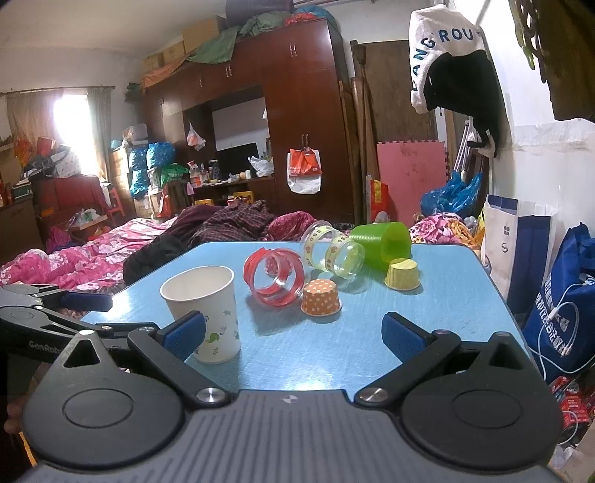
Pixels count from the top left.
[request] How far into the scene is the yellow cup at column 402, row 274, counting from the camera in cm? Number only.
[reply] 33.4
[request] How far into the scene is the surface at column 232, row 382, counting from the camera in cm? Number only.
[reply] 21.9
[request] How far into the scene is the green cup at column 383, row 245, counting from the camera in cm? Number only.
[reply] 37.5
[request] How far into the scene is the orange dotted cup at column 320, row 297, counting from the camera in cm? Number only.
[reply] 30.3
[request] How far into the scene is the surface at column 366, row 118, counting from the camera in cm? Number only.
[reply] 250.0
